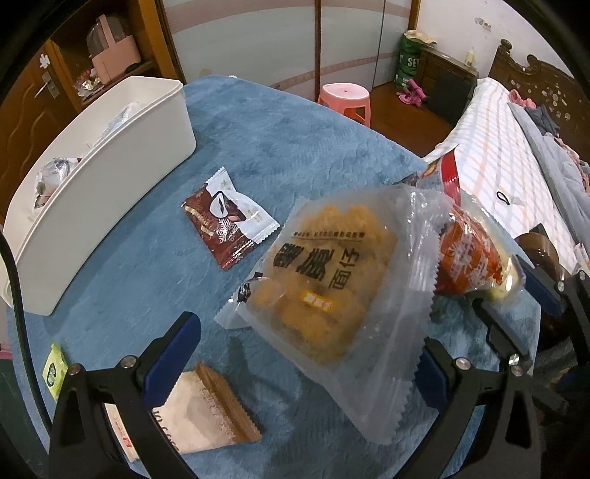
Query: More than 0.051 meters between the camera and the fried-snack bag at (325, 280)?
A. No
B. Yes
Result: B.
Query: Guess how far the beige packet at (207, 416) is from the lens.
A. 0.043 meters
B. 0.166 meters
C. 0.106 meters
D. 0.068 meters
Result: C.
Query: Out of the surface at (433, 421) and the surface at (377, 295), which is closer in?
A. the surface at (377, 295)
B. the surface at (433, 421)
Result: A.
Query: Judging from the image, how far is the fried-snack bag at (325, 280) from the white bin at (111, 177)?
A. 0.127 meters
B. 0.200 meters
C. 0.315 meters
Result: B.
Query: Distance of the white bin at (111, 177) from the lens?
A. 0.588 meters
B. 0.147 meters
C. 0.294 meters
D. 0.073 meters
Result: B.
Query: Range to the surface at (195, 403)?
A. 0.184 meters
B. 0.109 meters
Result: B.
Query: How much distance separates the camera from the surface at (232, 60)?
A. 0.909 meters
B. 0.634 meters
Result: B.
